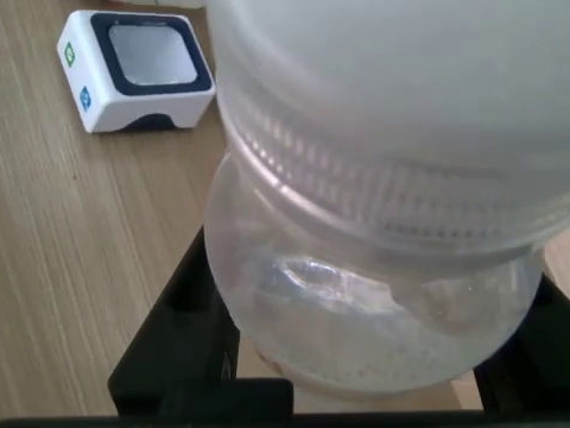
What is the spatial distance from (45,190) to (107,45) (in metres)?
0.130

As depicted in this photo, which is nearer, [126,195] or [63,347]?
[63,347]

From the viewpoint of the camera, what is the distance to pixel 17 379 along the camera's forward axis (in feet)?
0.879

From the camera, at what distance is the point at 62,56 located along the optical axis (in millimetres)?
344

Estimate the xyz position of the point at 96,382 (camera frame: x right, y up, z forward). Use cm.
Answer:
(-14.0, -12.5, 29.4)

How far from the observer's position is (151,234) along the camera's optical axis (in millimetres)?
360

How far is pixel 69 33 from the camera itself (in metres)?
0.327

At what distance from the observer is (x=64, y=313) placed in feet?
0.975

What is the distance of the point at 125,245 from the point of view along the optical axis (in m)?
0.342

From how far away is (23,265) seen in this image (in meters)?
0.292

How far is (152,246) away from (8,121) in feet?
0.493

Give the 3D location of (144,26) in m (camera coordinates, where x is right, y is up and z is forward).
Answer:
(-0.126, 0.169, 0.351)

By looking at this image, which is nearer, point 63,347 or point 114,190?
point 63,347

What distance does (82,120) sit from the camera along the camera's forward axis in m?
0.355

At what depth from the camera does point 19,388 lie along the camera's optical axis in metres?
0.267

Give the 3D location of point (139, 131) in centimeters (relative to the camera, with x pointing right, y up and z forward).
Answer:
(-14.4, 8.2, 38.9)

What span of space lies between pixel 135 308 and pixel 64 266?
64mm

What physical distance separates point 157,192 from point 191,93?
0.327 feet

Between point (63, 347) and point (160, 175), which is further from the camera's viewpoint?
point (160, 175)

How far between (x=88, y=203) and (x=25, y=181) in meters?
0.047

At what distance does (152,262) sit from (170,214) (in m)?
0.051
